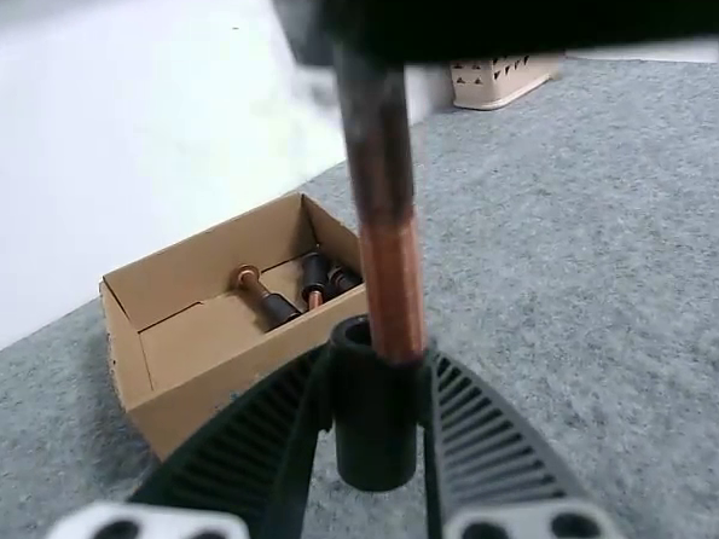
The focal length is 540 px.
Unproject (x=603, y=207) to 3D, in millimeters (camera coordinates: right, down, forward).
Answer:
(181, -46, 403)

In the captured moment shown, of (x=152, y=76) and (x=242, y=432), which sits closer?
(x=242, y=432)

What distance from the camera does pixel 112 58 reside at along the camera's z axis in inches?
18.19

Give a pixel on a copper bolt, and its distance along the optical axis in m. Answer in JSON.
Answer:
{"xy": [389, 267], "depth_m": 0.107}

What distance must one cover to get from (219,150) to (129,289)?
0.618 ft

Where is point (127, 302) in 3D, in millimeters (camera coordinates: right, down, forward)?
(-170, 24, 403)

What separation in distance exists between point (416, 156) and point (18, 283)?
383 millimetres

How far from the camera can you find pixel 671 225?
1.195ft

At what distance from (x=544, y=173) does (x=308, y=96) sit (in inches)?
10.21

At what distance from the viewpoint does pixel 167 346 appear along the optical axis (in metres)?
0.388

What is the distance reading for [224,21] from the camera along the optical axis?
20.05 inches

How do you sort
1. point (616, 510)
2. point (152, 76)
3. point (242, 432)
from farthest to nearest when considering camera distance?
point (152, 76) → point (616, 510) → point (242, 432)

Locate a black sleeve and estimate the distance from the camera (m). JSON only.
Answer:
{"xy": [376, 434], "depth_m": 0.126}

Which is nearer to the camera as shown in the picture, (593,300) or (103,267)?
(593,300)

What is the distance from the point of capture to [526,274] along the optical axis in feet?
1.164

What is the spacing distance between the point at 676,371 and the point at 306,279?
24.5cm

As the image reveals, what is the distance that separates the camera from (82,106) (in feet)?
1.496

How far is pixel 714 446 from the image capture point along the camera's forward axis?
0.226 metres

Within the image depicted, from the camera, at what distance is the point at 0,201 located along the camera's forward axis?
434mm
